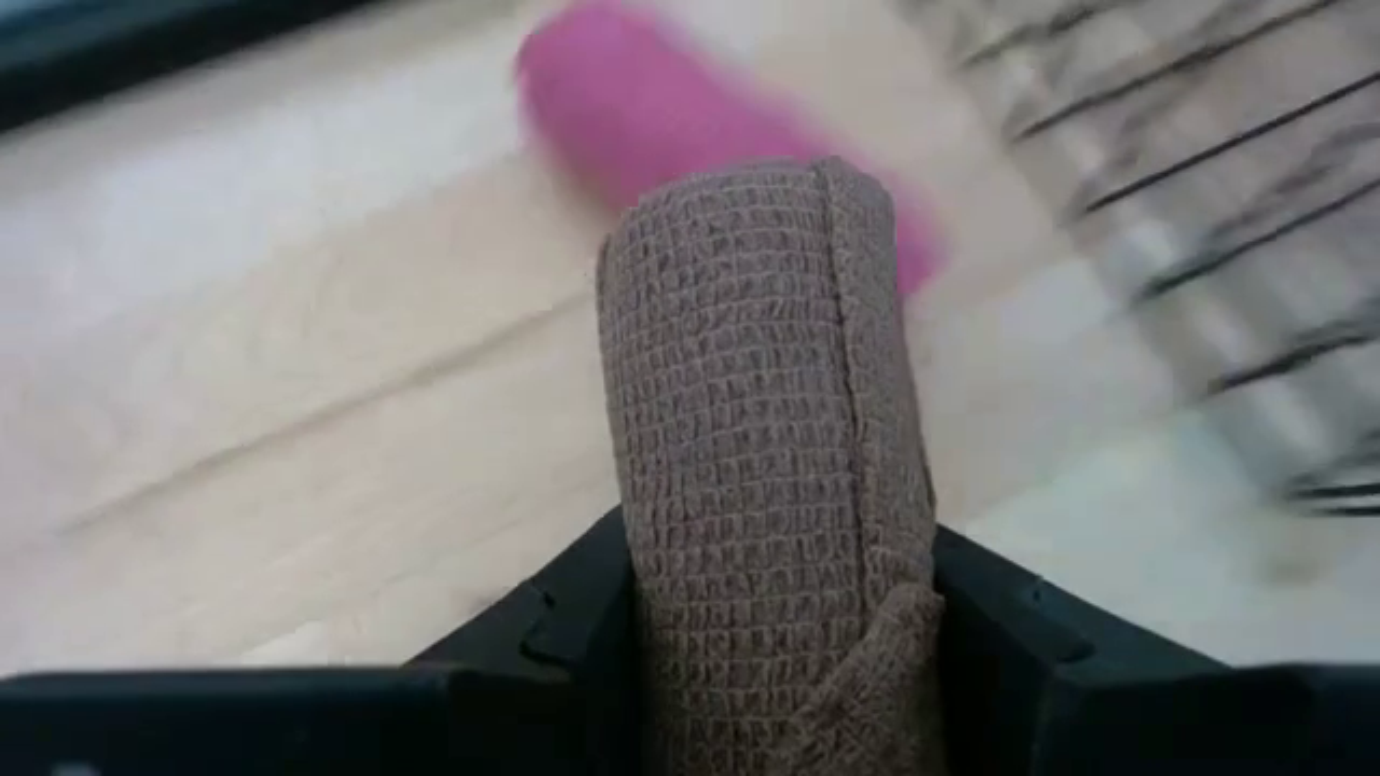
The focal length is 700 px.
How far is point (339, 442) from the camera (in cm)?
16.9
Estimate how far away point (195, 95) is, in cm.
20.0
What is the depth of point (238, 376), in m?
0.175
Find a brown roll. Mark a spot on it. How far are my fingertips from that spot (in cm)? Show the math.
Where the fingertips would meet: at (760, 517), depth ≈ 11.0 cm
Brown roll: at (760, 432), depth ≈ 7.7 cm
Ahead = object depth - fingertip depth = 7.7 - 11.0 = -3.3 cm
Right of the fingertips ≈ -0.3 cm
Down from the fingertips ≈ -1.5 cm
Distance = √(ahead² + right² + down²) = √((-3.3)² + (-0.3)² + (-1.5)²) = 3.6 cm
